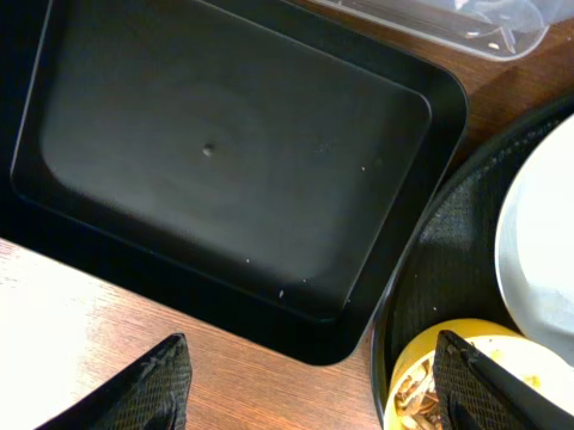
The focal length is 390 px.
The approach-axis offset between the TCP and the black tray at [201, 143] is 17.9 centimetres.
Viewed through the wrist-mounted camera, the black tray at [201, 143] is displaced vertically from the gripper's boresight by 0.3 centimetres up.
Relative to the gripper, the black tray at [201, 143] is on the left.
